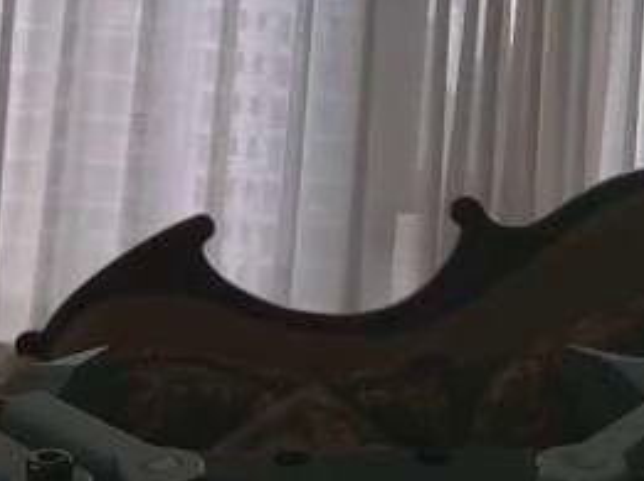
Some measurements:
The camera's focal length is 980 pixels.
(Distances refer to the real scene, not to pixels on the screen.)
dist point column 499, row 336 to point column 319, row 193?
0.77m.
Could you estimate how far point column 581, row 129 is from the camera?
2.69m.
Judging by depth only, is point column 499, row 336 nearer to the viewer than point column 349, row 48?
Yes.
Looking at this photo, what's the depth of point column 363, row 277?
2.62m.
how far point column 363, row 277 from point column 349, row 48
0.61m.
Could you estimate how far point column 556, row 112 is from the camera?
2.67m.
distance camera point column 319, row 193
2.58m.
